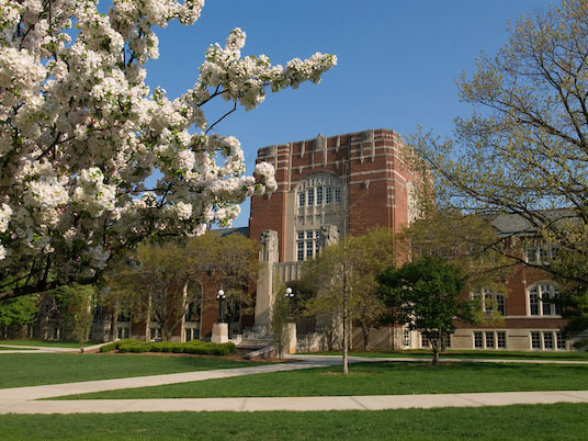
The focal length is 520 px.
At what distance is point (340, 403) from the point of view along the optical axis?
35.9 ft

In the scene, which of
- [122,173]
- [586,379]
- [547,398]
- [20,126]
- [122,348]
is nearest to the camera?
[20,126]

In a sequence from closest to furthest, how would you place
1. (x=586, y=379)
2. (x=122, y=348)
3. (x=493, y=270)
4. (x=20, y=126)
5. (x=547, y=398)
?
(x=20, y=126), (x=547, y=398), (x=586, y=379), (x=493, y=270), (x=122, y=348)

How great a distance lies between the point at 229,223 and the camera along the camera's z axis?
22.5 ft

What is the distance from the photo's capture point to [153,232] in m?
6.21

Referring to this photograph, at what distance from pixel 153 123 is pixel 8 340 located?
56.6 m

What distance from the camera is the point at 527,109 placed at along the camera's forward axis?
62.8 ft

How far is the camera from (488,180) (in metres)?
17.6

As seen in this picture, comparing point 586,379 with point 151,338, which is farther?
point 151,338

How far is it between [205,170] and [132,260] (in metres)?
1.77

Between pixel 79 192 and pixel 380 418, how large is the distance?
6401 millimetres

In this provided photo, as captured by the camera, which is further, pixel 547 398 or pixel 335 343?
pixel 335 343

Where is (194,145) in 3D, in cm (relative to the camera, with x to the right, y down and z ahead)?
(-120, -91, 633)

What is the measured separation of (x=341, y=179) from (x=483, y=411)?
3770 cm

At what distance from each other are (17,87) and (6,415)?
7471mm

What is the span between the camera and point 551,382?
558 inches

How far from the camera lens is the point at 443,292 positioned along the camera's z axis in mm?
22969

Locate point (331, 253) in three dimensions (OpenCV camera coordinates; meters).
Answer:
(2.64, 2.33, 36.21)

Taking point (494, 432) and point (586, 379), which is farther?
point (586, 379)

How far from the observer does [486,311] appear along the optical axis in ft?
136

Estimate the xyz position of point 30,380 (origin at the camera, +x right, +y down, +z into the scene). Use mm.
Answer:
(-8103, 4904, 16155)

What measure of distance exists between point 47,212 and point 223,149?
2.44 m

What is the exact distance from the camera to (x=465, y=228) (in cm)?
1943
